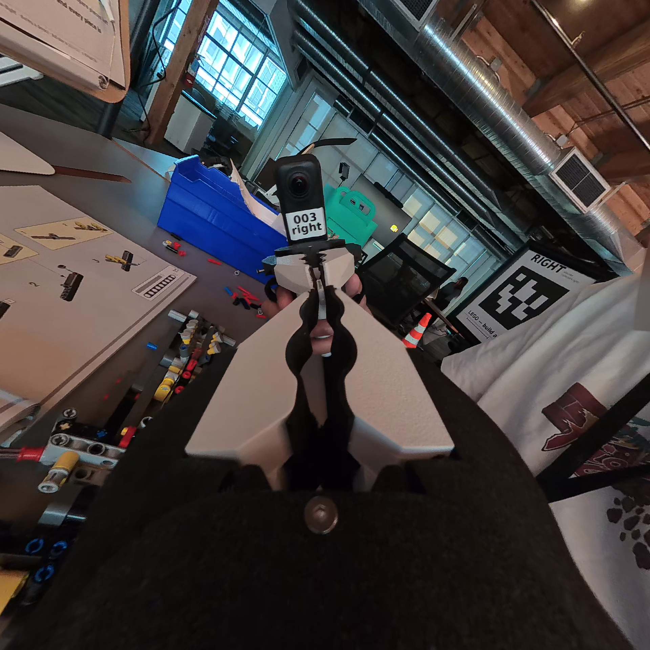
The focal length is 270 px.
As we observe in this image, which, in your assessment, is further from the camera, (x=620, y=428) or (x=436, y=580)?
(x=620, y=428)

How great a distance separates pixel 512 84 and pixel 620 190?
1904mm

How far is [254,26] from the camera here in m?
4.989

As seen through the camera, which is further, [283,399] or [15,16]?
[15,16]

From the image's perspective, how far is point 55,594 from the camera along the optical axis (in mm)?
44

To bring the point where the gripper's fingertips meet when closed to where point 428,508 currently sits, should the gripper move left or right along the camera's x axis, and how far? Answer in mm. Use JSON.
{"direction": "right", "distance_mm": 19}

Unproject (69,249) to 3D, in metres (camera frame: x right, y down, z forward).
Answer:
(-0.255, -0.076, 0.272)

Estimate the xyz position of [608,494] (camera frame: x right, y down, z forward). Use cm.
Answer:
(24.9, 14.9, 24.0)

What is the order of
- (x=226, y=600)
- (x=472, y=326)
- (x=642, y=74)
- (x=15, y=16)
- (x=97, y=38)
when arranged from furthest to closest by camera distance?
(x=642, y=74), (x=472, y=326), (x=97, y=38), (x=15, y=16), (x=226, y=600)

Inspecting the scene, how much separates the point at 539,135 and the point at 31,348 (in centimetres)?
432.3

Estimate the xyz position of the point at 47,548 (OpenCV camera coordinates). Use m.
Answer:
(-0.111, 0.090, 0.110)

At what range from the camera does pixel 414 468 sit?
0.061 meters

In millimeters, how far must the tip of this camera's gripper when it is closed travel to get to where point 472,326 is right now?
770

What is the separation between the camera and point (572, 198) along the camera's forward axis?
3102 millimetres

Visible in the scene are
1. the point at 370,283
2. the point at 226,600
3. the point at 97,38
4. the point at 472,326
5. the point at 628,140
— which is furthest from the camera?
the point at 628,140

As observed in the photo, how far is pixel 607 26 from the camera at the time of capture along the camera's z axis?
2.362 metres

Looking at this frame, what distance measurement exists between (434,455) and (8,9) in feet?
1.487

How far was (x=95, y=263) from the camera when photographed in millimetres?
280

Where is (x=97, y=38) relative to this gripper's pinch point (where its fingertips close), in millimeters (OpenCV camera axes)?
(-261, -314, 160)

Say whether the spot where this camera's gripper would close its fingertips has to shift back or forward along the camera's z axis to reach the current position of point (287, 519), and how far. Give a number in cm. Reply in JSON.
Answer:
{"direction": "back", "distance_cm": 10.4}

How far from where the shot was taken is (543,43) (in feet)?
9.311

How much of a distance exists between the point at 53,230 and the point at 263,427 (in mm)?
358

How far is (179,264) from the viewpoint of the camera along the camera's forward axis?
1.276 ft

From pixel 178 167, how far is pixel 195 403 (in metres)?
0.460

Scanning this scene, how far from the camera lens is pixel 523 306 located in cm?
69.9

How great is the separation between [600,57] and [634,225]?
2325 millimetres

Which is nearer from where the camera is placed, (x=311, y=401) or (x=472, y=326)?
(x=311, y=401)
